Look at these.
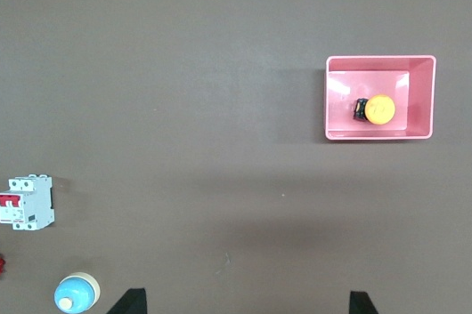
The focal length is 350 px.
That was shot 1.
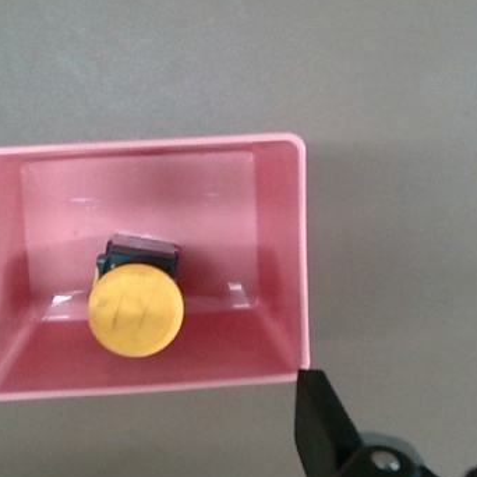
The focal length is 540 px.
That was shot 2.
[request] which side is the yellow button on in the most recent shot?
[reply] left
